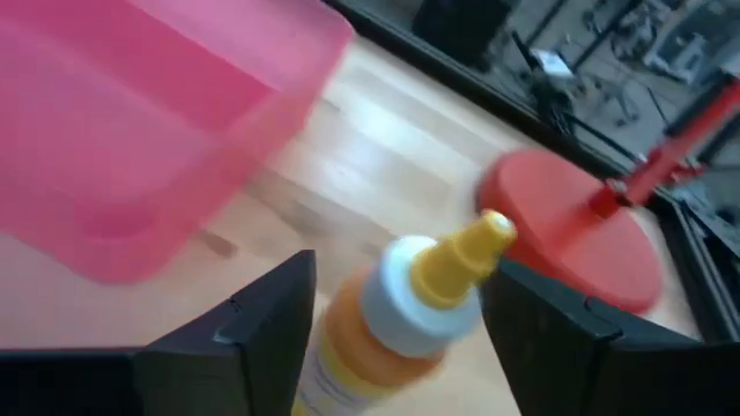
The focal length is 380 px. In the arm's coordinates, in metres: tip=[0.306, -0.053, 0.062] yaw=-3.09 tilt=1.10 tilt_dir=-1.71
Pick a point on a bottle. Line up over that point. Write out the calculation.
Bottle: at (393, 312)
Spot straight below the gripper: (404, 272)
Error right in the image ≈ -0.008 m
Error up in the image ≈ -0.018 m
Image right, in the arm's axes = (cos(yaw), sin(yaw)) = (cos(-3.09), sin(-3.09)) = (-0.999, -0.052)
Image up, in the arm's axes = (-sin(yaw), cos(yaw)) = (0.052, -0.999)
Move = error right × image right + error up × image up = -0.008 × (-0.999, -0.052) + (-0.018) × (0.052, -0.999) = (0.007, 0.018) m
Goal = tip + move = (0.306, -0.053) + (0.007, 0.018) = (0.313, -0.035) m
Distance to move = √(0.007² + 0.018²) = 0.019 m
Lined up to begin with (within 0.02 m)? 0.019 < 0.02, so yes
